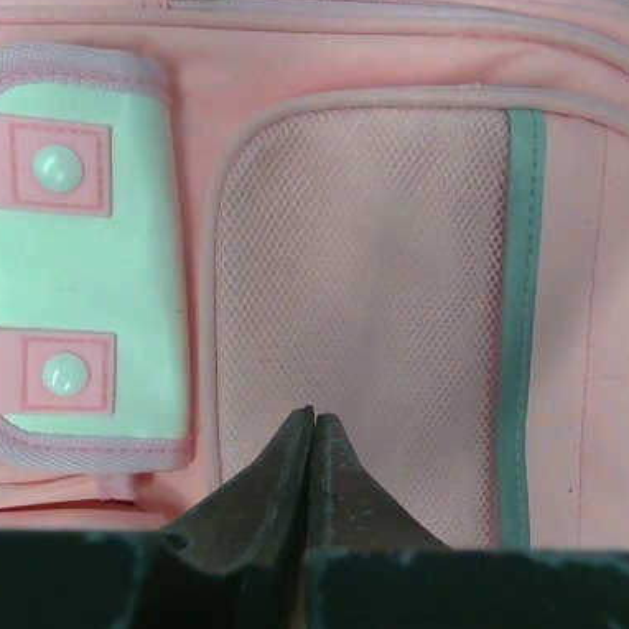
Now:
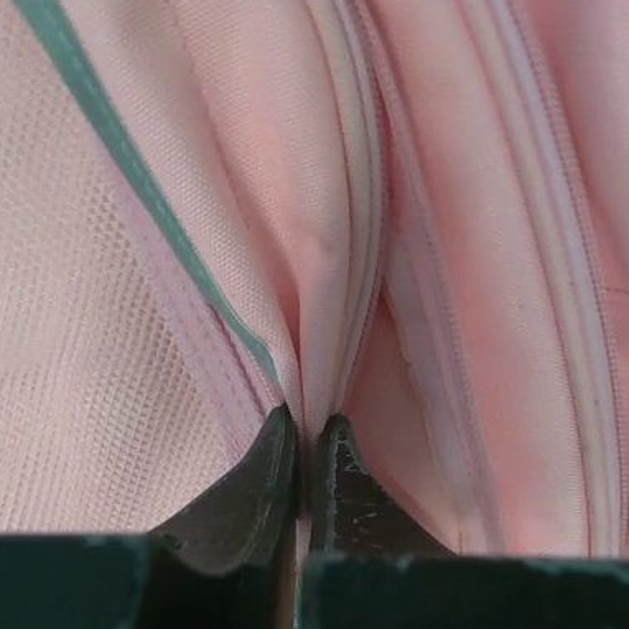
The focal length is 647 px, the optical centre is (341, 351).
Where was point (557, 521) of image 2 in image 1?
out of view
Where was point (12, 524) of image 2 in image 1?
hidden
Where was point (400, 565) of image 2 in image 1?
on the gripper
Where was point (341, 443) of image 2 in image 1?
on the gripper
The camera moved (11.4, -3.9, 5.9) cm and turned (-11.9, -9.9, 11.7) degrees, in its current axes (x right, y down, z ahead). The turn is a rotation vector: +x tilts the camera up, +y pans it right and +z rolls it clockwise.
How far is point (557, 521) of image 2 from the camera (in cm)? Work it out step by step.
In image 1: out of view, so can't triangulate
Estimated depth ≈ 16.4 cm
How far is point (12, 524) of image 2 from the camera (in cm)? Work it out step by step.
In image 1: hidden, so can't triangulate
Estimated depth ≈ 14.2 cm
